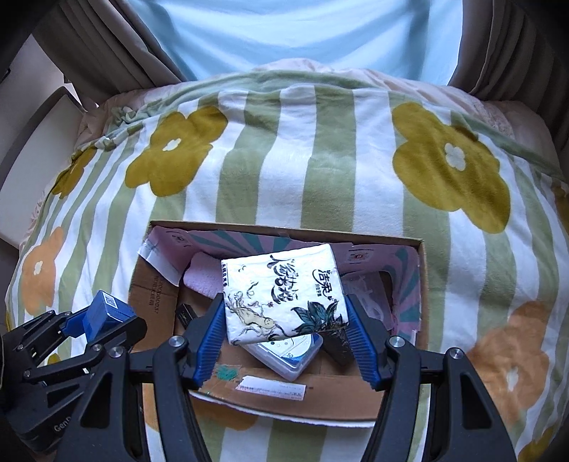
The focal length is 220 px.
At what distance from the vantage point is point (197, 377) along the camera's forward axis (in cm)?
6.2

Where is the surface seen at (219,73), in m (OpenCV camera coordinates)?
(-0.253, -0.661, 0.638)

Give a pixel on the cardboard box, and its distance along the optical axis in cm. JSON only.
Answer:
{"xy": [421, 284], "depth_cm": 16.8}

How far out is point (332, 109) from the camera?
35.3 cm

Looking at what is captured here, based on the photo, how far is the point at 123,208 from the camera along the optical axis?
35.4 centimetres

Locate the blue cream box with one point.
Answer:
(106, 313)

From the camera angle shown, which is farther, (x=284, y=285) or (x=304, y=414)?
(x=304, y=414)

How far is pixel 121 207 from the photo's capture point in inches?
13.99

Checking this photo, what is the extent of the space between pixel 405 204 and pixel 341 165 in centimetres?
11.0

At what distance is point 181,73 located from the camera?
595mm

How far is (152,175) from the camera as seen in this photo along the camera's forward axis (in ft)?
1.201

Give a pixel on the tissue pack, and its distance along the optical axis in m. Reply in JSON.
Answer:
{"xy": [284, 288], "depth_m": 0.106}

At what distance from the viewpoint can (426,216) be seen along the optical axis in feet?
0.797

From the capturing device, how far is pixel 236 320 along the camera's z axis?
0.099m

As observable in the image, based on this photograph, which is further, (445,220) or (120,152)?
(120,152)

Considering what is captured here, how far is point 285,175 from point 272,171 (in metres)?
0.021

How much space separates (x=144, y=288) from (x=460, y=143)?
54.7 cm

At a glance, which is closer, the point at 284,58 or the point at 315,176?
the point at 315,176

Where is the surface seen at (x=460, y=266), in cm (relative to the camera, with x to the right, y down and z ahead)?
(23.0, 3.0, 22.0)

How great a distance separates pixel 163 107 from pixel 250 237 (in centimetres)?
57.6
